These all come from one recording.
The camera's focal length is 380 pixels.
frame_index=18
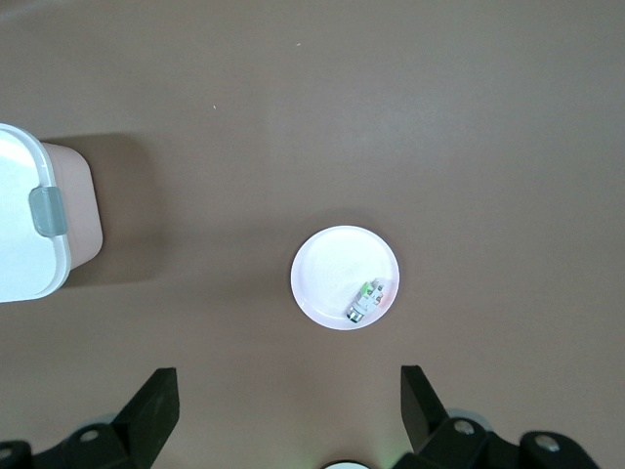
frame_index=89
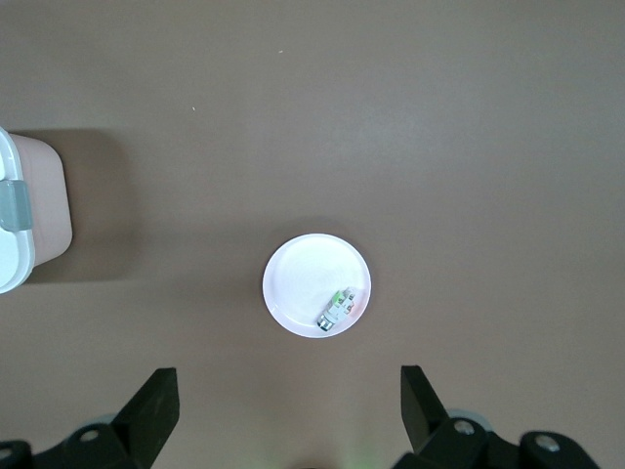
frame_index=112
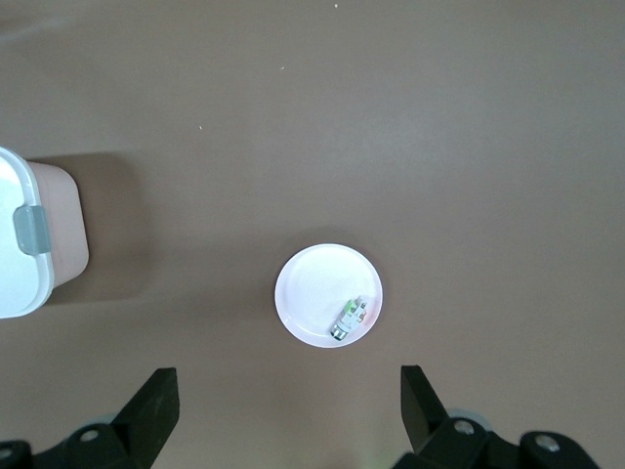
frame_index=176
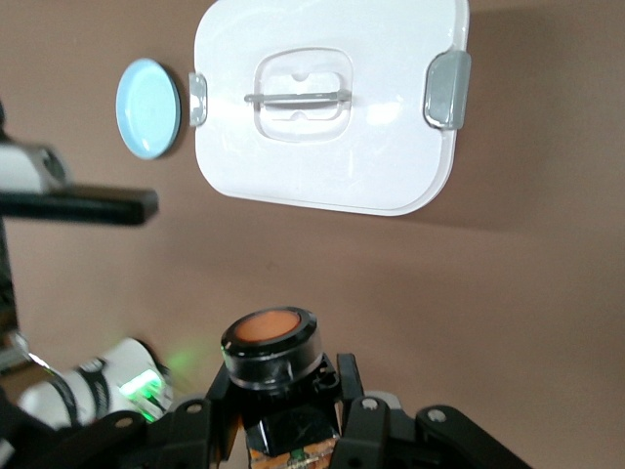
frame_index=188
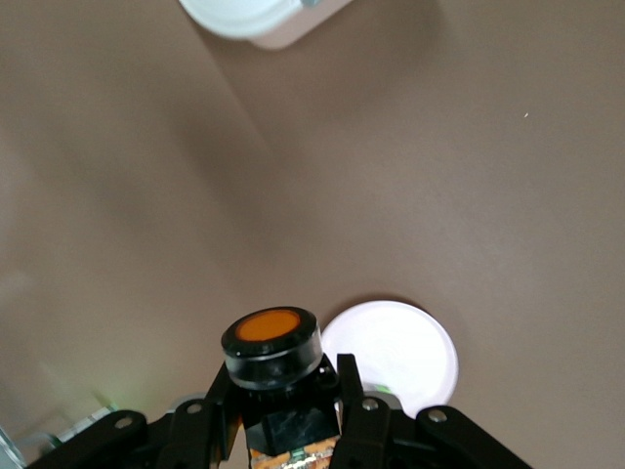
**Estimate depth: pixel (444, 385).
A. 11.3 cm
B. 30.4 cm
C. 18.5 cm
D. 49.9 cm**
D

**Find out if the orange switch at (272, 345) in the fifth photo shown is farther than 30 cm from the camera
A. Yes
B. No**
B

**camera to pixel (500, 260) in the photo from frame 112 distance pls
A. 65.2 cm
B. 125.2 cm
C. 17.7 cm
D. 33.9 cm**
A

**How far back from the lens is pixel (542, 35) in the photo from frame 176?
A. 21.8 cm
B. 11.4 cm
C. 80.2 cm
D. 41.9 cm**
D

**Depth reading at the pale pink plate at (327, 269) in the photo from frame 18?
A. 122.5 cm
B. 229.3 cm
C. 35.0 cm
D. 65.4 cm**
D

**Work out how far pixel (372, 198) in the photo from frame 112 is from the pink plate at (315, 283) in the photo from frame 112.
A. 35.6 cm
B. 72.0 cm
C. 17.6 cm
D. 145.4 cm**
C

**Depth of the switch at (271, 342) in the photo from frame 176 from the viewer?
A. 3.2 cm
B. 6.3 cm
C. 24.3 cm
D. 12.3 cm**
D

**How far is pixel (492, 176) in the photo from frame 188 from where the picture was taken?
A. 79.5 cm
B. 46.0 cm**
B

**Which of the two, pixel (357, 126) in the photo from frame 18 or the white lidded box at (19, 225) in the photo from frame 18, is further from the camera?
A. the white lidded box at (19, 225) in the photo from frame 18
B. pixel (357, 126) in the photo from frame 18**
B

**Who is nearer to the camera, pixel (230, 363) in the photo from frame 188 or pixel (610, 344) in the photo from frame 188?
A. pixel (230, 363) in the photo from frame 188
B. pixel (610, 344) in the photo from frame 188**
A

